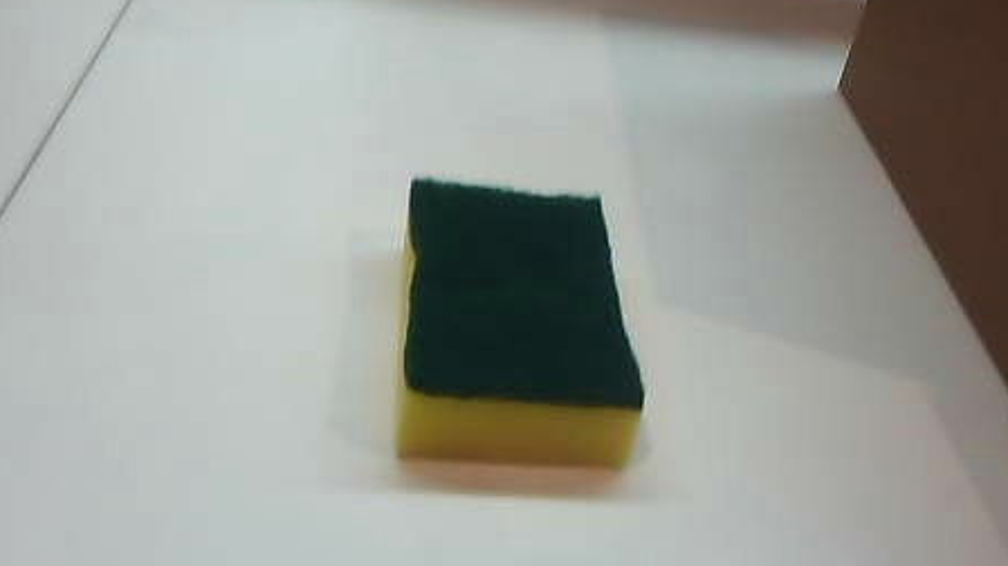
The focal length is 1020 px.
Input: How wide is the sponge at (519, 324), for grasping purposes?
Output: 6.8 cm.
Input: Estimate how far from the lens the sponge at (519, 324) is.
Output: 30.8 cm.
